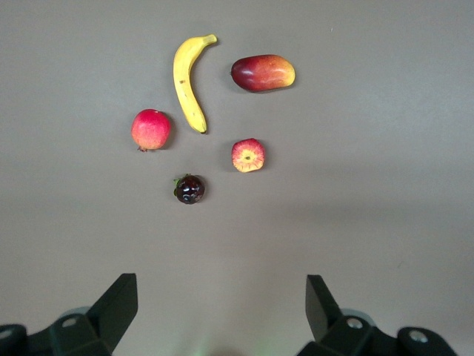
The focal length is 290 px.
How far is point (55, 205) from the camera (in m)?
0.655
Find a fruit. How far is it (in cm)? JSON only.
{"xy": [264, 72], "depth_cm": 53.2}
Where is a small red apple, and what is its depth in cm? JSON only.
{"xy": [247, 151], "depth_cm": 55.1}
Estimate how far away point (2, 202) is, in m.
0.657
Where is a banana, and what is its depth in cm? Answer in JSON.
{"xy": [193, 46], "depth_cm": 54.9}
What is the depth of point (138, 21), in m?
0.571
